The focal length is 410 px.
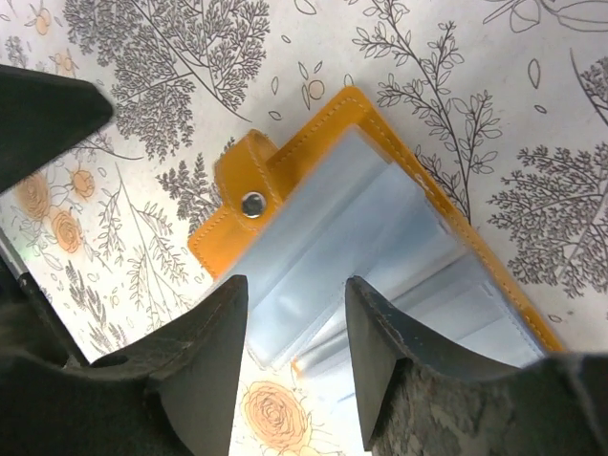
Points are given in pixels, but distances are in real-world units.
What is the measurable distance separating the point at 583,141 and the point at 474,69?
0.134ft

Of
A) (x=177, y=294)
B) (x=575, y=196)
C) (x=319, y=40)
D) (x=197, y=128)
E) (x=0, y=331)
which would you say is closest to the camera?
(x=575, y=196)

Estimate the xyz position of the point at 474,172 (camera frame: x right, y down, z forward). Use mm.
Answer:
(59, -19, 144)

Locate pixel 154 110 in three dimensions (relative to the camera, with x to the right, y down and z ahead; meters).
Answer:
(-0.075, -0.059, 0.207)

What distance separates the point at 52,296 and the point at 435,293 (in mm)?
265

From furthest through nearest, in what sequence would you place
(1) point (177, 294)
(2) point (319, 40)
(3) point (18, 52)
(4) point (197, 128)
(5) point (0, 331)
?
(5) point (0, 331), (3) point (18, 52), (1) point (177, 294), (4) point (197, 128), (2) point (319, 40)

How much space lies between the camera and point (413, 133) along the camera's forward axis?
15.1 cm

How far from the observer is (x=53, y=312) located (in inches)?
11.46

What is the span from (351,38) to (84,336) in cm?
25.0

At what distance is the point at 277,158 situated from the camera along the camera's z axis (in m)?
0.158

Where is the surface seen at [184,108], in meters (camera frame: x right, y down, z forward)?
(-0.057, -0.057, 0.198)

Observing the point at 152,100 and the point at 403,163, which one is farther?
the point at 152,100

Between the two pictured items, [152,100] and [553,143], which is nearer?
[553,143]

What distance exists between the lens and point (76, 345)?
11.17 inches

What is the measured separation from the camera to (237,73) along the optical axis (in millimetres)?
181

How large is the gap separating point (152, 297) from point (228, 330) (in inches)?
5.79

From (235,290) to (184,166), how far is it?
0.103m

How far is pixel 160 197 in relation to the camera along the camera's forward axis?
0.217 metres

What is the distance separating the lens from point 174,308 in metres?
0.228

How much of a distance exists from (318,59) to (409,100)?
0.132 ft

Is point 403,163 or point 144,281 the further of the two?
point 144,281

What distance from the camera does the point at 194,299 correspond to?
22.0 centimetres

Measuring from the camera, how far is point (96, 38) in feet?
0.710
